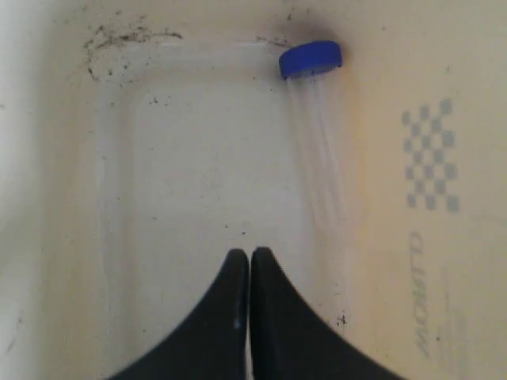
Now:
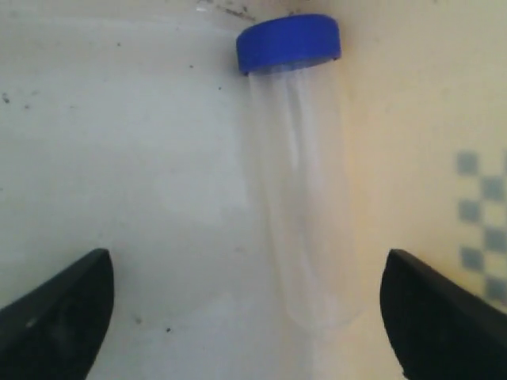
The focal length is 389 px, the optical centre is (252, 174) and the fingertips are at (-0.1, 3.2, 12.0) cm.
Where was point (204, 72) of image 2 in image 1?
[262, 81]
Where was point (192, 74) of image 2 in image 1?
[255, 83]
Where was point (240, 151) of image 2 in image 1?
[284, 128]
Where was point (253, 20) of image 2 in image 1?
[289, 47]
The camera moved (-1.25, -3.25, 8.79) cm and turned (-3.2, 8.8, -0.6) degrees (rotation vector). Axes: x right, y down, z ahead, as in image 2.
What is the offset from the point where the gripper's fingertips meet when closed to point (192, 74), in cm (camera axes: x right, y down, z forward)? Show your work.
Match in image 1: (255, 83)
Lens distortion: small, but the parallax is too slight for a reliable depth
Depth by eye ≈ 13.6 cm
Right of the camera = (x − centre x) × depth / focal length = (192 − 252) × 13.6 / 389 = -2.1 cm
Down from the camera = (y − centre y) × depth / focal length = (74 − 174) × 13.6 / 389 = -3.5 cm
From the fingertips = (right, down, depth) − fingertips = (-2.1, -3.5, 13.6) − (-0.1, 3.2, 12.0) = (-2.0, -6.7, 1.6) cm
Is that point where the fingertips would close? no
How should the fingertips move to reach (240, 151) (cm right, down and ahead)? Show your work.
Match in image 1: (284, 128)
Lens distortion: small
Corrected for the turn = (284, 128) rotated by (3.2, -8.8, 0.6) degrees = (225, 106)
Parallax in y = 106 − 151 = -45 px
Pixels from centre = 106 − 174 = -68 px
Depth = (focal length × move down − pixels from centre × move ahead) / parallax = (389 × (-3.25) − (-68) × 8.79) / (-45) = (-1264.25 − (-597.72)) / (-45) = -666.53 / (-45) = 14.8 cm
Right of the camera = (x − centre x) × depth / focal length = (240 − 252) × 14.8 / 389 = -0.5 cm
Down from the camera = (y − centre y) × depth / focal length = (151 − 174) × 14.8 / 389 = -0.9 cm
From the fingertips = (right, down, depth) − fingertips = (-0.5, -0.9, 14.8) − (-0.1, 3.2, 12.0) = (-0.4, -4.1, 2.8) cm
Is that point where the fingertips would close? no
